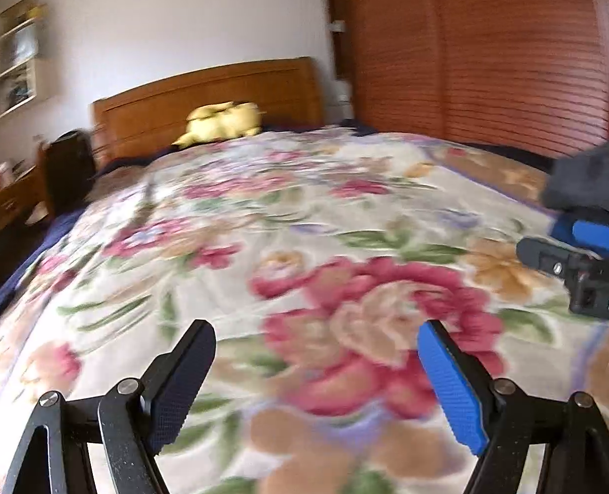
So how far away from us is the floral bedspread located at <323, 260> in this picture? 0.45 m
So how far away from us is the point at <260, 0> in this picture? 1.51 m
So how far away from us is the point at <269, 381> in this picture? 0.26 m
So how far away from us is the point at <75, 87> in this picture? 1.33 m
So how far away from us is the point at <445, 205> in this picture? 0.57 m
